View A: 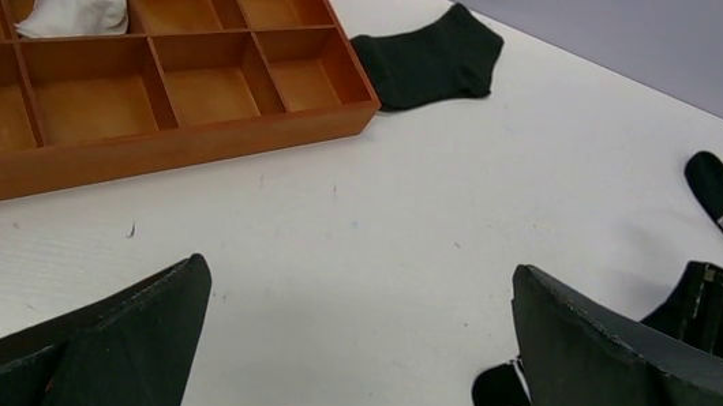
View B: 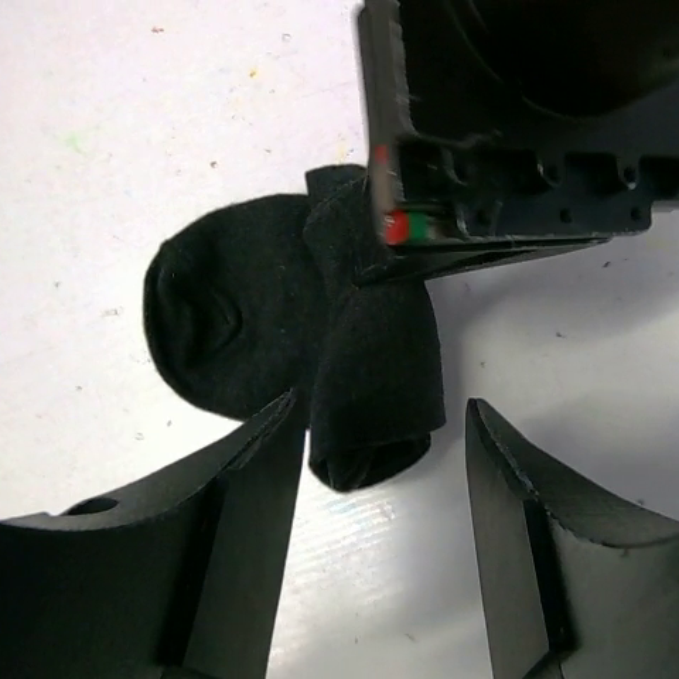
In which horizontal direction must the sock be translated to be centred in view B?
right
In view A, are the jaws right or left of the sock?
left
